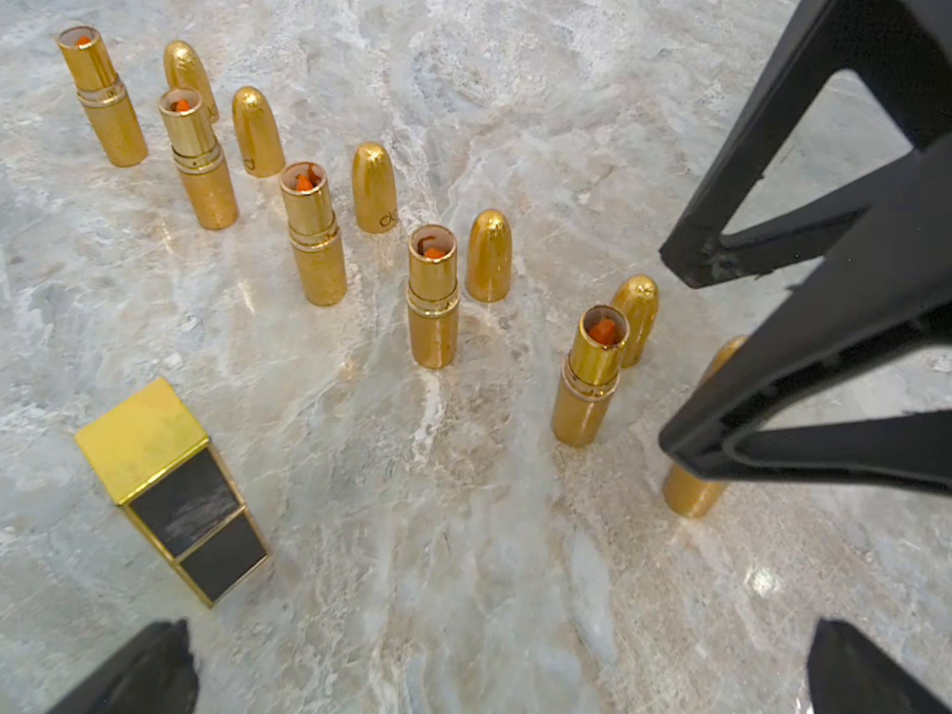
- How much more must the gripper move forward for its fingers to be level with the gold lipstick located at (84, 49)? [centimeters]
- 22.5 centimeters
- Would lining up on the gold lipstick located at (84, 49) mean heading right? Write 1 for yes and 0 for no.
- 0
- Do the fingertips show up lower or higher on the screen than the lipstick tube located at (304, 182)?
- lower
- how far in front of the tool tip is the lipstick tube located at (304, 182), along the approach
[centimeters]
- 16.5 centimeters
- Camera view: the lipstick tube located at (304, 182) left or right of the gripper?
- left
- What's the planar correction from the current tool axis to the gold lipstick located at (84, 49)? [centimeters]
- 17.7 centimeters to the left, then 4.3 centimeters up
